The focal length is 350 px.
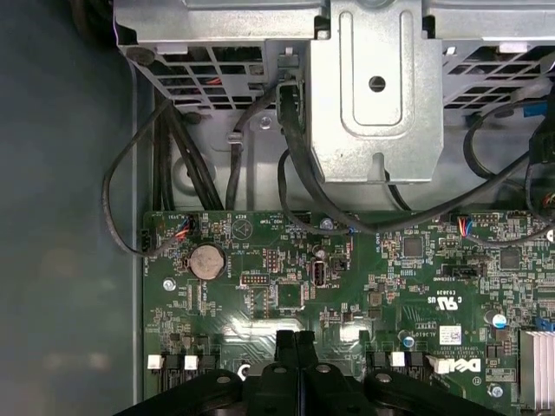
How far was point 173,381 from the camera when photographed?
19.9 cm

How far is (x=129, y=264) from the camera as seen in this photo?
0.196 meters

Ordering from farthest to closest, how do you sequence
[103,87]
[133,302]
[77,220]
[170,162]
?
1. [170,162]
2. [133,302]
3. [103,87]
4. [77,220]

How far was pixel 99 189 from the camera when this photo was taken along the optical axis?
0.165 m

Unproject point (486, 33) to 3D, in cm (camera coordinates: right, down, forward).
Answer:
(7.9, -6.7, 12.8)

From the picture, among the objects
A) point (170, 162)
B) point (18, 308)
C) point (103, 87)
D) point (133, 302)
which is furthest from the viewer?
point (170, 162)

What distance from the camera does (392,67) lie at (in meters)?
0.125

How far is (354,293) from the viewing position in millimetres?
206

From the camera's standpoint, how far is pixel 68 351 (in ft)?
0.460

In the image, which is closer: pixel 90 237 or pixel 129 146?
pixel 90 237

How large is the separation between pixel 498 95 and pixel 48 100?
21.8 centimetres

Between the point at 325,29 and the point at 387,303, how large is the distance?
0.153m

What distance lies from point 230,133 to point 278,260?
0.086 meters

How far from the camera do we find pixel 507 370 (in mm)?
204

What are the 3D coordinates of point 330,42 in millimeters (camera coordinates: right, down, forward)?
(20, -62, 125)

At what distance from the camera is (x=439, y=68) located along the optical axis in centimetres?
12.5

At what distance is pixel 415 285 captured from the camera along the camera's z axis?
0.673 feet

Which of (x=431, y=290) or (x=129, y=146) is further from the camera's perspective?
(x=431, y=290)

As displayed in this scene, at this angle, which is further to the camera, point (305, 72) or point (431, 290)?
point (431, 290)

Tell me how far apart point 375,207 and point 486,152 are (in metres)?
0.081

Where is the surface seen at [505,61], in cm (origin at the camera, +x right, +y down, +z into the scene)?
(9.9, -6.4, 14.6)

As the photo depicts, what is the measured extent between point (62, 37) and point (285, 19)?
0.293 ft

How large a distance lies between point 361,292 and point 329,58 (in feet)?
0.445
